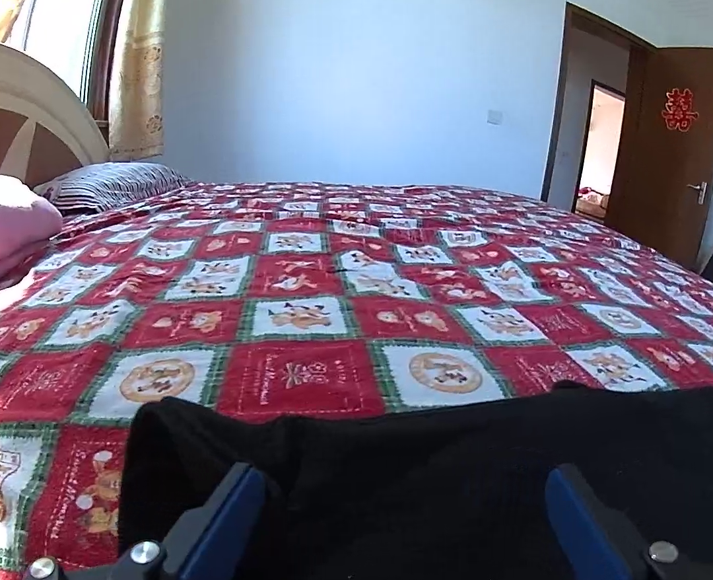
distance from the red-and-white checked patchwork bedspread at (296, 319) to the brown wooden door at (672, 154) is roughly 118.0 inches
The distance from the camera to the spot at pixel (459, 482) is 6.3 inches.
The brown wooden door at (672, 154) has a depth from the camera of 81.8 inches.
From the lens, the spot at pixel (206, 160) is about 86.9 inches away.
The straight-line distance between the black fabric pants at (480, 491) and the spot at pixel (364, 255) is 16.0 inches.
